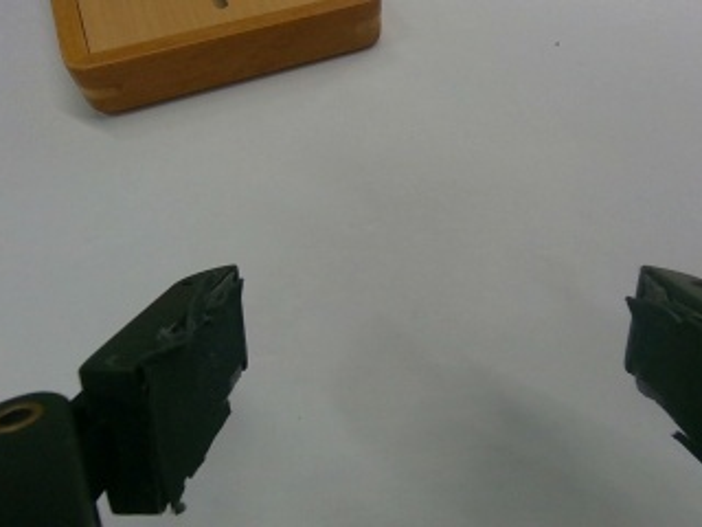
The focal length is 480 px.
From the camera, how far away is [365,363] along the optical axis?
13.4 cm

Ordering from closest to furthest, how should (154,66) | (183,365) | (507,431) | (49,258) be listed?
(183,365)
(507,431)
(49,258)
(154,66)

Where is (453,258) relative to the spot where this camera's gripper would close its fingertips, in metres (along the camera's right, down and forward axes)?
(0.014, -0.008, 0.039)

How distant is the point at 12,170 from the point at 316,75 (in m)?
0.12

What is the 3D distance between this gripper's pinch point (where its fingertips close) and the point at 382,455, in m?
0.04

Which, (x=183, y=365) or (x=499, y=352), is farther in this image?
(x=499, y=352)

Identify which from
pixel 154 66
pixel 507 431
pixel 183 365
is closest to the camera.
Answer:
pixel 183 365

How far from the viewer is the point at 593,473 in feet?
0.38

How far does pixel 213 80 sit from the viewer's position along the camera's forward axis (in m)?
0.19

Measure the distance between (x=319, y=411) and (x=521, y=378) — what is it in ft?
0.18

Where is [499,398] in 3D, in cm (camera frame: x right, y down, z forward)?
(4.0, 3.7, 12.7)

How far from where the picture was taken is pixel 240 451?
12.4cm

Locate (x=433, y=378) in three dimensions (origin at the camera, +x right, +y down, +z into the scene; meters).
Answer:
(0.023, 0.032, 0.130)

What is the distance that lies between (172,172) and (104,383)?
122 mm

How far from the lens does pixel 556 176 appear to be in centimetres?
16.5

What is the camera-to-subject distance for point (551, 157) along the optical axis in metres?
0.17

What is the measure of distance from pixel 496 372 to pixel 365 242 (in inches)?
2.25

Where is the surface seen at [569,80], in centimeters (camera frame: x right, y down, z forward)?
(9.2, -7.7, 19.2)

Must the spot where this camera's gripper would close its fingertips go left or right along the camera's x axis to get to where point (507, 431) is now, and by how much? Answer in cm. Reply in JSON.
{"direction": "right", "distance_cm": 2.2}

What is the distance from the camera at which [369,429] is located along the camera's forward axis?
12.5cm

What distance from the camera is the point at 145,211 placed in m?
0.16

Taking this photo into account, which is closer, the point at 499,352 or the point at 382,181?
the point at 499,352

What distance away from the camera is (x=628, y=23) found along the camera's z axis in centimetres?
21.2

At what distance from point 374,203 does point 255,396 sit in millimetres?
73

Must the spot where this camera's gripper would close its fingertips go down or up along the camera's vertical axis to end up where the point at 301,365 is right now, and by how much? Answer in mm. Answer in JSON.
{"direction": "down", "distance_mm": 22}

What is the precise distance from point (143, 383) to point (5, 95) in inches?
7.46

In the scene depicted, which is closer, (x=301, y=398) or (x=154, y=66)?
(x=301, y=398)
